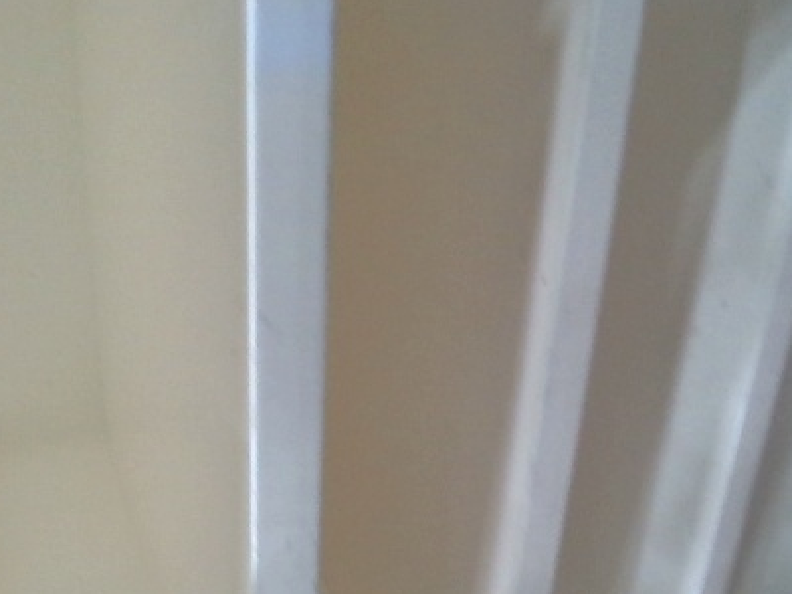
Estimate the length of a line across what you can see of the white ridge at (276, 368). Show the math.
True size ≈ 1.3 cm
Endpoints: (248, 368), (323, 368)
Apparent size = 323 - 248 = 75 px
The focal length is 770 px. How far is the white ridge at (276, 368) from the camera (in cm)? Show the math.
Distance = focal length × true size / apparent size = 770 × 1.3 / 75 = 13.3 cm
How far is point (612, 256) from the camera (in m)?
0.241
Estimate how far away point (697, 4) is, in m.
0.200
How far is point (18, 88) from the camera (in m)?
0.362
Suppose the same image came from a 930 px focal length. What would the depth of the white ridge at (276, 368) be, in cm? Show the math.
Distance = focal length × true size / apparent size = 930 × 1.3 / 75 = 16.1 cm
